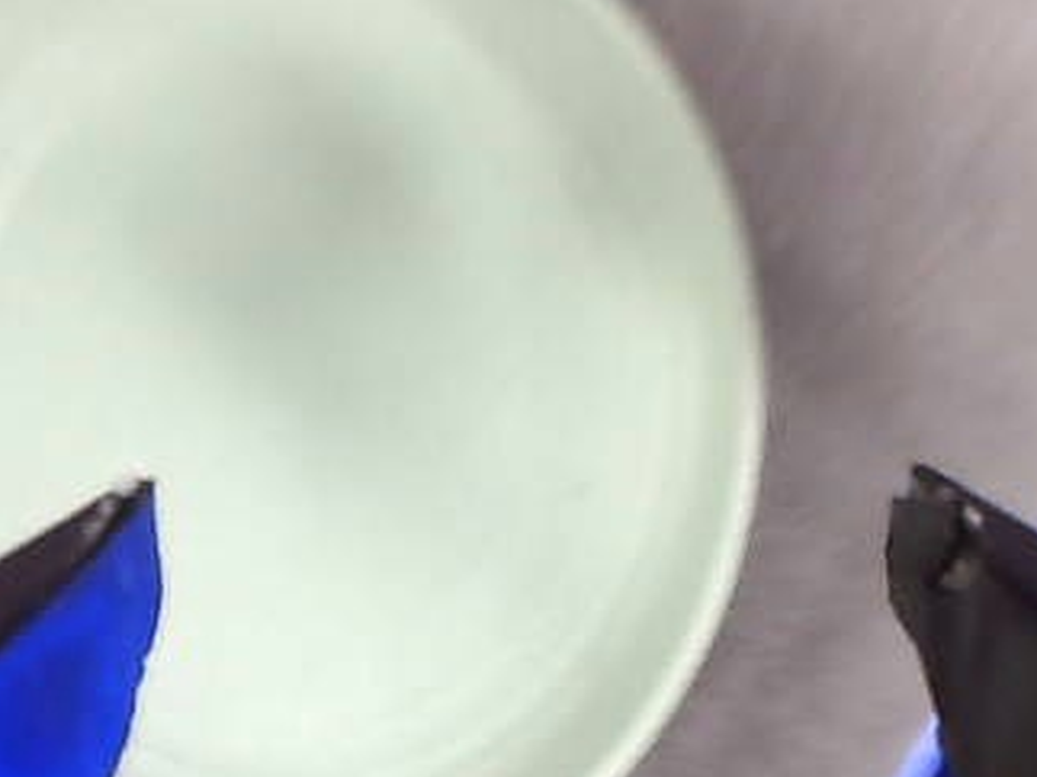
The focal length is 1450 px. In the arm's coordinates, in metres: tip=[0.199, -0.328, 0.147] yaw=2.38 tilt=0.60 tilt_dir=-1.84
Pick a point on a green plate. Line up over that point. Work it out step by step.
Green plate: pixel (274, 191)
Going straight down, the gripper lands at: (774, 497)
Offset right in the image ≈ -0.099 m
Offset up in the image ≈ 0.062 m
Image right, in the arm's axes = (cos(yaw), sin(yaw)) = (cos(2.38), sin(2.38)) = (-0.724, 0.690)
Image up, in the arm's axes = (-sin(yaw), cos(yaw)) = (-0.690, -0.724)
Move = offset right × image right + offset up × image up = -0.099 × (-0.724, 0.690) + 0.062 × (-0.690, -0.724) = (0.029, -0.113) m
New position = tip + move = (0.199, -0.328) + (0.029, -0.113) = (0.228, -0.441) m
Length of the move = √(0.029² + (-0.113)²) = 0.117 m
Already lined up (within 0.02 m)? 0.117 ≥ 0.02, so no
